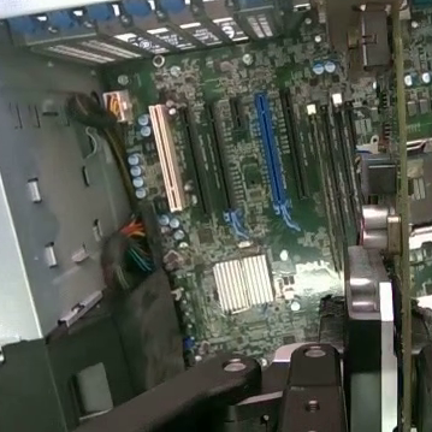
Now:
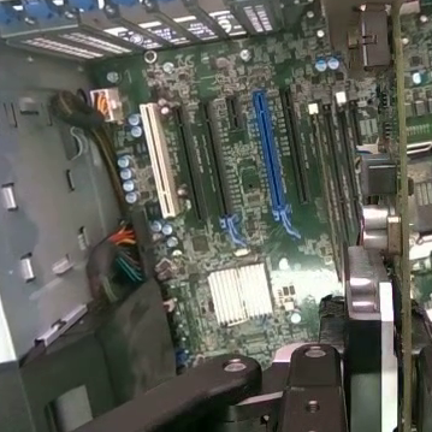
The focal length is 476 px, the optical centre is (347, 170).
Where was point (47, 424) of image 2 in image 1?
[70, 397]
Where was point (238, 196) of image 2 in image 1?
[241, 192]
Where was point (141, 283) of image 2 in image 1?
[150, 273]
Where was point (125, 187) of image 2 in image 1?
[135, 183]
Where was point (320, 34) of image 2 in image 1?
[318, 39]
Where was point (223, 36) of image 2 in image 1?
[226, 42]
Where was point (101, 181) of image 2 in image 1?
[113, 177]
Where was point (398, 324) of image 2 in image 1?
on the gripper
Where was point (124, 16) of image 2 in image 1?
[137, 25]
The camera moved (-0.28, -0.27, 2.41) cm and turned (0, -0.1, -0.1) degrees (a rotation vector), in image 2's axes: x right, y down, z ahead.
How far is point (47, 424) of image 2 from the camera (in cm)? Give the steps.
Match in image 1: (70, 397)
Lens distortion: too large to triangulate
Depth by eye ≈ 23.5 cm
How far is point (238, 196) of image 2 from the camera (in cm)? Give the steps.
Match in image 1: (241, 192)
Lens distortion: small
With the camera's turn undone = (241, 192) rotated by (0, 0.1, 0.1) degrees = (242, 192)
Disparity in x = 242 - 238 = 4 px, too small to triangulate
Depth by eye ≈ 37.0 cm
